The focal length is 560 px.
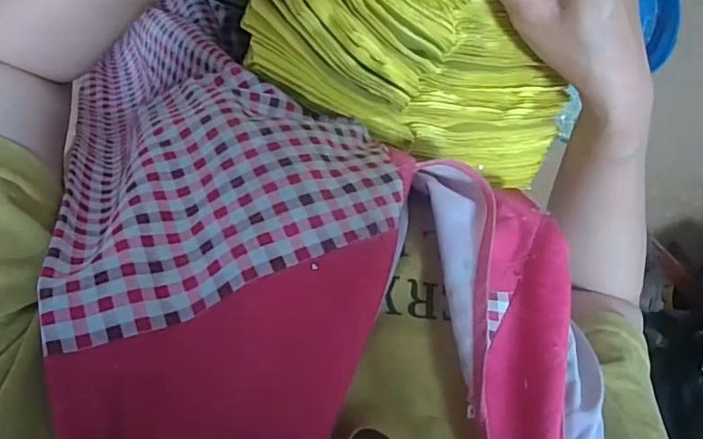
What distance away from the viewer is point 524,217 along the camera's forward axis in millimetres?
299

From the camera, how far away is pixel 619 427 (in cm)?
24.7

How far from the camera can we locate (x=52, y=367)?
0.165 meters

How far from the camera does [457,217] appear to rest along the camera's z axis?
28.1 cm

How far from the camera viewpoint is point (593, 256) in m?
0.359

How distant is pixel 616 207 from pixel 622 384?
4.71 inches

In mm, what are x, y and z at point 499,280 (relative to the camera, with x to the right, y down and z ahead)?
(75, 33, 279)

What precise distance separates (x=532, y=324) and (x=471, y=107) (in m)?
0.133

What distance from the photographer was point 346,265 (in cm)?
21.6

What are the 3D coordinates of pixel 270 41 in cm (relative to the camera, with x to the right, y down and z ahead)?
(-4.5, -9.5, 28.8)

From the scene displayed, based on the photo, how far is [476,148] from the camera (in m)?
0.351

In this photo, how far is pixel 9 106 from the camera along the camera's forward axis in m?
0.224

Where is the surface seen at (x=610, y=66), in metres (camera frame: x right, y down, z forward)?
(0.142, -0.080, 0.273)

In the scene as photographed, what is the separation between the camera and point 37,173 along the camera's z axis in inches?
8.50

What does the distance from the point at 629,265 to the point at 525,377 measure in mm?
180
